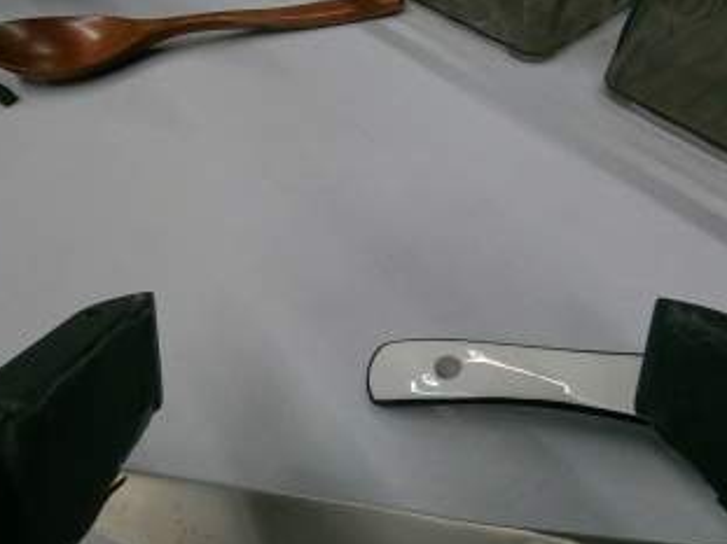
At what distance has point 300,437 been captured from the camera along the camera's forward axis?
0.12 metres

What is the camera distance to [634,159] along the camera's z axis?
16.8 cm

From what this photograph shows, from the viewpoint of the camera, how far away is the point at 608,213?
0.15 meters

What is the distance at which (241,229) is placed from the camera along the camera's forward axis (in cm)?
16.0

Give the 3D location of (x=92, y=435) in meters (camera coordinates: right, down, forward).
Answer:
(-0.035, 0.021, 0.064)

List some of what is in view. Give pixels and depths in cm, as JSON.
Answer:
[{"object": "white spoon handle", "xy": [506, 377], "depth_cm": 11.5}]

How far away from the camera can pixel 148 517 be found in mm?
106

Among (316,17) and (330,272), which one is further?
(316,17)

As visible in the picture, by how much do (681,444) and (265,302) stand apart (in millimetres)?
102

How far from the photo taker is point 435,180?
0.17 metres

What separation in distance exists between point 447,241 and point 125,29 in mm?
170

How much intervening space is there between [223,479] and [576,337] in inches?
3.68

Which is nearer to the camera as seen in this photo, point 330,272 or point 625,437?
point 625,437

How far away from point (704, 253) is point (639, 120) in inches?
2.29

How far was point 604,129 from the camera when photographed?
0.18 meters

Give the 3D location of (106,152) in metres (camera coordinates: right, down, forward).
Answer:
(-0.096, -0.045, 0.186)

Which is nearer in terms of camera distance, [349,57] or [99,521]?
[99,521]

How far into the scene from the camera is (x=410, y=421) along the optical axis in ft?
0.40
